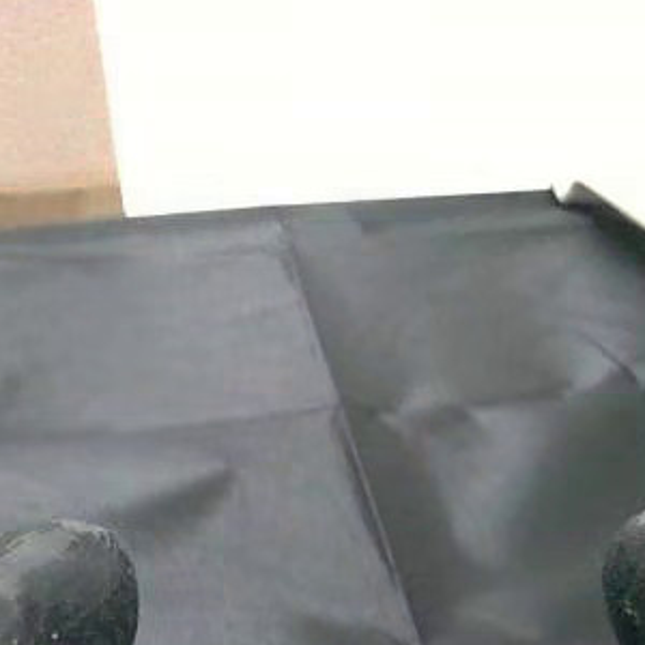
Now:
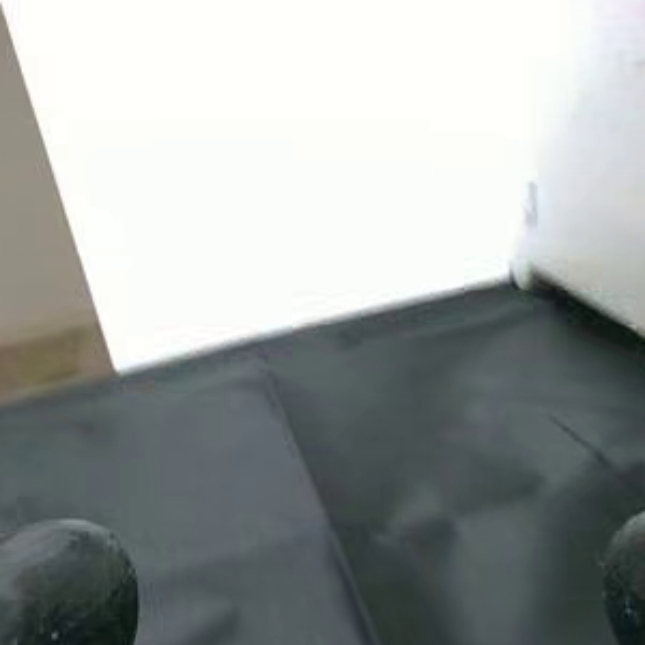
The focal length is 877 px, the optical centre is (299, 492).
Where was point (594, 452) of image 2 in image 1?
[619, 365]
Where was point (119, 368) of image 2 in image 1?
[129, 215]
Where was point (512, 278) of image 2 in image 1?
[552, 190]
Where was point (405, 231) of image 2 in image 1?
[451, 119]
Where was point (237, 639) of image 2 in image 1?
[234, 490]
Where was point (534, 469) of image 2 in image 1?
[555, 375]
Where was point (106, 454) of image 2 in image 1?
[109, 295]
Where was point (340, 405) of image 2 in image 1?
[360, 284]
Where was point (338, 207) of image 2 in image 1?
[387, 80]
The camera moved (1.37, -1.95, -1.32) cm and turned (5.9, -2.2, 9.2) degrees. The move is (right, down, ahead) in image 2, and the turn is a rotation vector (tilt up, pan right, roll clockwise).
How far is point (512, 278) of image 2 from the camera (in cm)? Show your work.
Match in image 1: (552, 190)
Lens distortion: small
Corrected for the turn = (552, 190) rotated by (-5.9, 2.2, -9.2) degrees = (537, 247)
Shift in y = 247 − 278 = -31 px
Pixels from centre = 247 − 492 = -245 px
Depth = (focal length × move down − pixels from centre × move ahead) ÷ shift = (877 × (-1.95) − (-245) × (-1.32)) ÷ (-31) = (-1710.15 − 323.4) ÷ (-31) = -2033.55 ÷ (-31) = 65.6 cm
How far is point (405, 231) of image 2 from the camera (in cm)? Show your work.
Match in image 1: (451, 119)
Lens distortion: small
Corrected for the turn = (451, 119) rotated by (-5.9, 2.2, -9.2) degrees = (427, 198)
Shift in y = 198 − 231 = -33 px
Pixels from centre = 198 − 492 = -294 px
Depth = (focal length × move down − pixels from centre × move ahead) ÷ shift = (877 × (-1.95) − (-294) × (-1.32)) ÷ (-33) = (-1710.15 − 388.08) ÷ (-33) = -2098.23 ÷ (-33) = 63.6 cm
